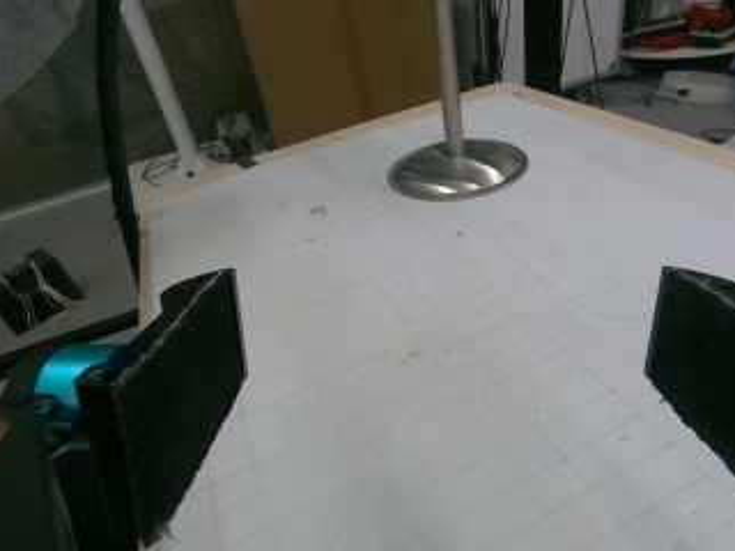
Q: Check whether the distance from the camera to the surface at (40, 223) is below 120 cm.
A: no
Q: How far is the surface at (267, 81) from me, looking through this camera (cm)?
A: The surface at (267, 81) sits about 188.0 cm away.
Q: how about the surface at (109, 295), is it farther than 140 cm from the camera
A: yes
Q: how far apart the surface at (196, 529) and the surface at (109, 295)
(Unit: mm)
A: Looks like 1823 mm.
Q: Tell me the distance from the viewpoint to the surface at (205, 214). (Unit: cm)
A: Somewhere near 55.9 cm.
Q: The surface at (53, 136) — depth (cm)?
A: That's 266.2 cm.
